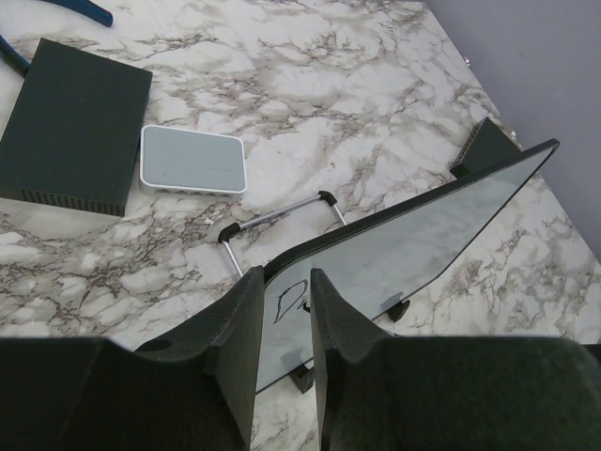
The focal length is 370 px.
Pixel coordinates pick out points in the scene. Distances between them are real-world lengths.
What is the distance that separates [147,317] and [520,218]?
0.593 meters

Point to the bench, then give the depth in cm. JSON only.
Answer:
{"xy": [357, 84], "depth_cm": 56.3}

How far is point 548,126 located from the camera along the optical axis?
2.296 ft

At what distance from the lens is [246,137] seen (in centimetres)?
43.3

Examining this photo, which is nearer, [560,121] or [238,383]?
[238,383]

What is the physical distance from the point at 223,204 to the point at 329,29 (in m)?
0.377

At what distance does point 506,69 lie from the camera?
0.726 metres

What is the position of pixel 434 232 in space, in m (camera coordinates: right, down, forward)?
(0.095, 0.002, 0.268)

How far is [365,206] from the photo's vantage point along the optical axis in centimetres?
47.4

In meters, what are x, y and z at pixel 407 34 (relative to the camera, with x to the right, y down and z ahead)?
(0.195, -0.369, 0.688)

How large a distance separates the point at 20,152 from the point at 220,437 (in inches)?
12.85

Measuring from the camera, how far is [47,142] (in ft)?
1.011

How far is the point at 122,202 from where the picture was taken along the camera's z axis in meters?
0.320

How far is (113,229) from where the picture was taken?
330 mm

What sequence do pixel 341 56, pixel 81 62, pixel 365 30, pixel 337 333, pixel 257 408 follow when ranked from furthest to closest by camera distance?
pixel 365 30
pixel 341 56
pixel 81 62
pixel 257 408
pixel 337 333

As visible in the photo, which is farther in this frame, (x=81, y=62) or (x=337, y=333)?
(x=81, y=62)

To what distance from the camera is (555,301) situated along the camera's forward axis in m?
0.574

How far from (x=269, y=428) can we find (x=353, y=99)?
444 millimetres
